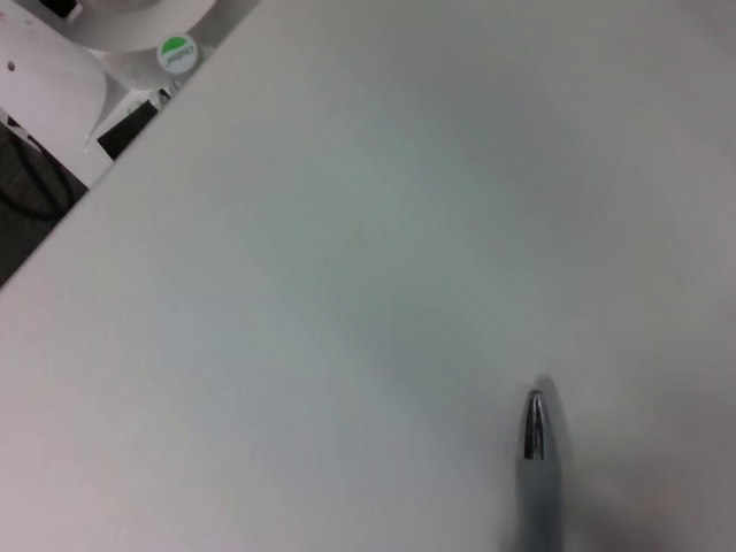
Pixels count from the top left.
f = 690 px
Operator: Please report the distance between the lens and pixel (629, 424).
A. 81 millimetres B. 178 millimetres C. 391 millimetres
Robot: B.
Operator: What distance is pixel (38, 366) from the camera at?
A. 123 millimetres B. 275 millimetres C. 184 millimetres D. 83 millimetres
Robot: C.
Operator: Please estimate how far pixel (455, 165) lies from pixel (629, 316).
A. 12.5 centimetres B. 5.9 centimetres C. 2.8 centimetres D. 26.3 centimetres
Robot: B.
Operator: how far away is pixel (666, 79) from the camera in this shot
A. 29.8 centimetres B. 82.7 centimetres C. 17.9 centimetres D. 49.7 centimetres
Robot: C.
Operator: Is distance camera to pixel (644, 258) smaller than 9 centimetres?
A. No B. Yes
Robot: A.
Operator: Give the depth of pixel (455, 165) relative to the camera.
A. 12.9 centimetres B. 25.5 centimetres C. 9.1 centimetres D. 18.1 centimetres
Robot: D.
